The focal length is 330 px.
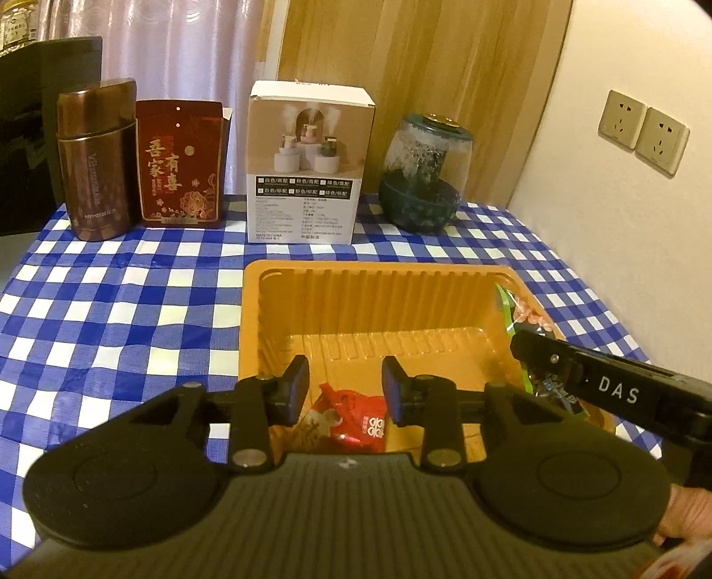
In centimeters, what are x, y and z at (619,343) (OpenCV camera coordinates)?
(41.0, 9.3, 37.0)

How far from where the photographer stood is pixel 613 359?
104 mm

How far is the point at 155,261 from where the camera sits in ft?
1.114

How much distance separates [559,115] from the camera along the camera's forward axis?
49.6 centimetres

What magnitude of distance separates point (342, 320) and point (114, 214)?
1.036ft

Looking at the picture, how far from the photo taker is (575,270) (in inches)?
20.08

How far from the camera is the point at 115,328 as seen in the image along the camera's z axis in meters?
0.256

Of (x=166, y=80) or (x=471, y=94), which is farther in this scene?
(x=166, y=80)

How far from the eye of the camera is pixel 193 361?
255 millimetres

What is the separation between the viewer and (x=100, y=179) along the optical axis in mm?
303

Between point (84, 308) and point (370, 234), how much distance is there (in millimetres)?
377

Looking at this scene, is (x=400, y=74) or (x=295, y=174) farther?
(x=400, y=74)

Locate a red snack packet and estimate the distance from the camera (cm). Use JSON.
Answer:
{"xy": [351, 421], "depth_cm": 21.2}

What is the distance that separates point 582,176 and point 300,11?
540mm

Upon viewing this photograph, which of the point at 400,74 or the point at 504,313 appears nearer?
the point at 504,313

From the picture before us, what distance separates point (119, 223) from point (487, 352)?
1.530ft

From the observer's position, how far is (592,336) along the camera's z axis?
0.374 metres

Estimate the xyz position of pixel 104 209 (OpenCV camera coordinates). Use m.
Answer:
(-0.301, -0.090, 0.324)
